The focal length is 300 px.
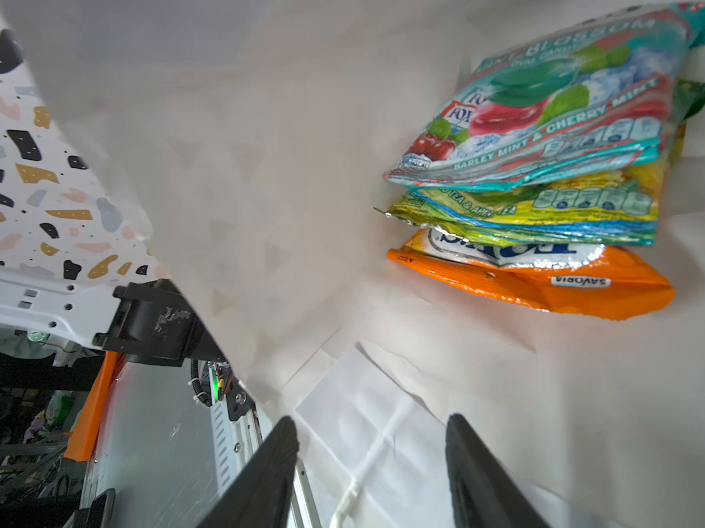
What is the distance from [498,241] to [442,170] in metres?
0.057

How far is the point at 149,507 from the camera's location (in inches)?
17.61

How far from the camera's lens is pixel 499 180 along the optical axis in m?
0.160

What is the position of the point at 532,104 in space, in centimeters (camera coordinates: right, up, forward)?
(10.7, 8.8, 16.7)

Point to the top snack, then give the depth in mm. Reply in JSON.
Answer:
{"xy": [549, 100], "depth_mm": 161}

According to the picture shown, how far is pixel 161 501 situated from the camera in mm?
431

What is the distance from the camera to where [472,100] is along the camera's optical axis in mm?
199

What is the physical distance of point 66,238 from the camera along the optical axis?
57.1 centimetres

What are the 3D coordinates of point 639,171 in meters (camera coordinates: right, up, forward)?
(0.132, 0.040, 0.127)

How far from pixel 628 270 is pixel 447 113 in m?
0.143

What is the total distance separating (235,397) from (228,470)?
0.243 ft

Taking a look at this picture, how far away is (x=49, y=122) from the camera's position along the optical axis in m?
0.479

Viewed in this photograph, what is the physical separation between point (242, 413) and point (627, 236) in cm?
39.7

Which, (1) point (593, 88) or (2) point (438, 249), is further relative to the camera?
(2) point (438, 249)

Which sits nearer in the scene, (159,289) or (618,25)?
(618,25)

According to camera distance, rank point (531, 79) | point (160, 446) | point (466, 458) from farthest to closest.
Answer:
point (160, 446), point (531, 79), point (466, 458)

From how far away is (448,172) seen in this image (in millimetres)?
190

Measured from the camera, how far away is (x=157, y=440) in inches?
19.68
